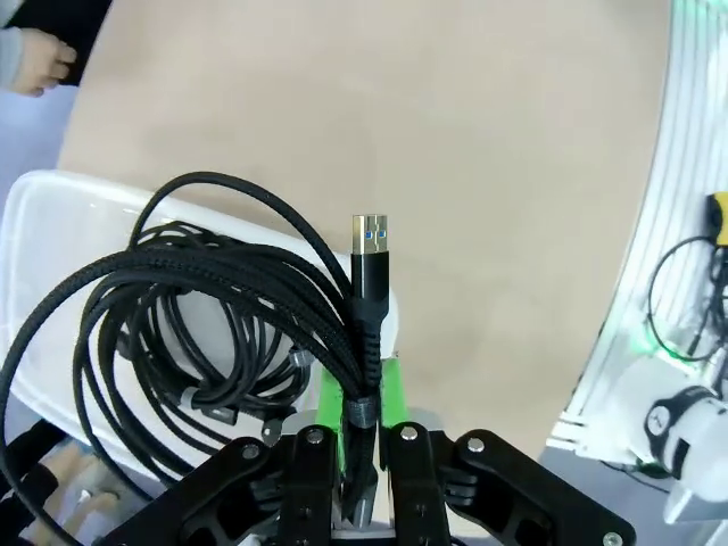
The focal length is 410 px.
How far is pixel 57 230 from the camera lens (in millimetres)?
306

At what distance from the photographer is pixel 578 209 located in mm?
349

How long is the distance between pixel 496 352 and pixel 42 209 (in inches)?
16.97

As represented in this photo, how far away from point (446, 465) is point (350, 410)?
1.66 inches

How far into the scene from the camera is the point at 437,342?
375mm

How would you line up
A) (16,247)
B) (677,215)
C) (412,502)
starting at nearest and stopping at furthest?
1. (412,502)
2. (16,247)
3. (677,215)

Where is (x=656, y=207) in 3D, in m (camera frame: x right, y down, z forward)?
(0.429, -0.107, 0.486)

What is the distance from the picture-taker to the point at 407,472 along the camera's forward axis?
90 millimetres

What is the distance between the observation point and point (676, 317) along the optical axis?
51.4cm

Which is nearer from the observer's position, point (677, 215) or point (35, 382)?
point (35, 382)

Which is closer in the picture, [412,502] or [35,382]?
[412,502]

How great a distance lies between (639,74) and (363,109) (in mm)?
295

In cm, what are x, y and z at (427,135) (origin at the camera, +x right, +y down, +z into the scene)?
(5.7, -12.7, 34.2)

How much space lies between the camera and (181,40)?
12.93 inches

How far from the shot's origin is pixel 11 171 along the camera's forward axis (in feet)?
3.98

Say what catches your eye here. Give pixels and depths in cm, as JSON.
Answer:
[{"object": "silver USB plug", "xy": [366, 296], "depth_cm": 12.6}]

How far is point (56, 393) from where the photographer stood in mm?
299

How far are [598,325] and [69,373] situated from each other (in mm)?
534
